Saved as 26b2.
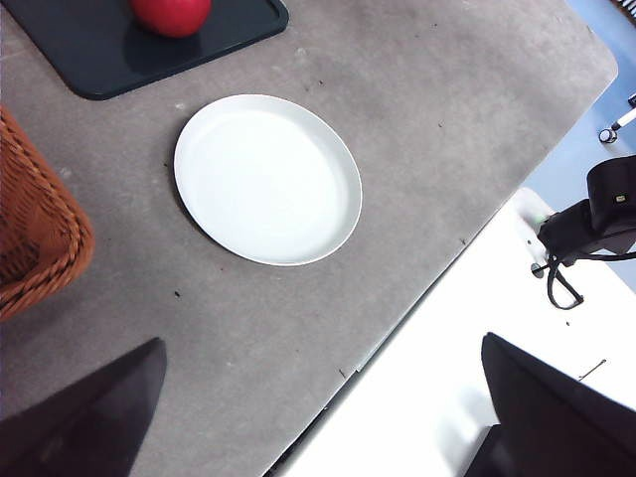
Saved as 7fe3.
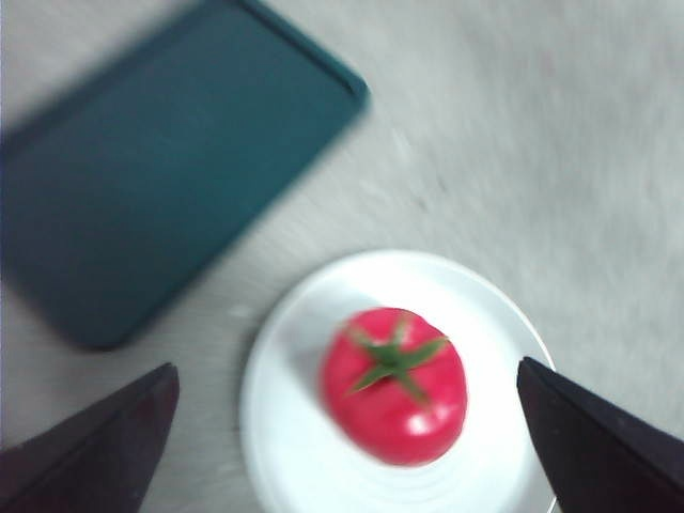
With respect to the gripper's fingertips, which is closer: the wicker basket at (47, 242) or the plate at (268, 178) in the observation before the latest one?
the wicker basket

